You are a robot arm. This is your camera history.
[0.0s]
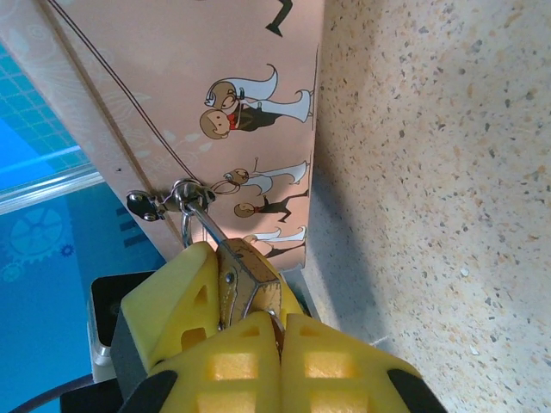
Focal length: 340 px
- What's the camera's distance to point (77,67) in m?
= 0.092
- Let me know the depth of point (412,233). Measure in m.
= 0.163
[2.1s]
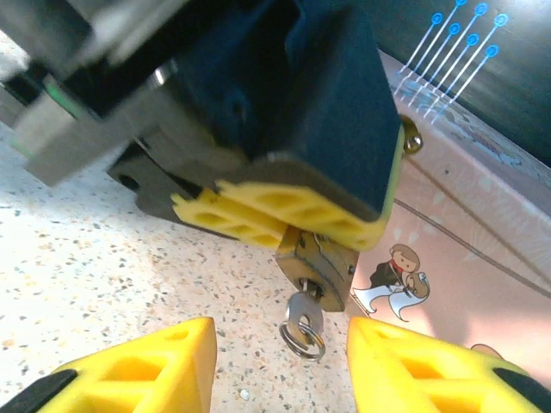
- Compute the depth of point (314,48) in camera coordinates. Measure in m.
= 0.074
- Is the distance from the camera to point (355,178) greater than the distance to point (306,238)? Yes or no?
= no
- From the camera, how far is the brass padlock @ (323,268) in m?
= 0.098
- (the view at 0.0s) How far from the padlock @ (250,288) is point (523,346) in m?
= 0.102
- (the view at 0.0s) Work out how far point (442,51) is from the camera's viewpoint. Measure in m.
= 0.108
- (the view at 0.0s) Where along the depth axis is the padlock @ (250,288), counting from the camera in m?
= 0.093
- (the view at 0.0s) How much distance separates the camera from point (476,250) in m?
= 0.125
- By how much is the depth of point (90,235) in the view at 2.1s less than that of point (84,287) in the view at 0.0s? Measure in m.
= 0.556
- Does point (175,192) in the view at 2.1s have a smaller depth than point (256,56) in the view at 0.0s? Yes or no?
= yes
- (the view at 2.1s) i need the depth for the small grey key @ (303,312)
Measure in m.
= 0.095
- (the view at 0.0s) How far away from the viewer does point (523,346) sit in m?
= 0.119
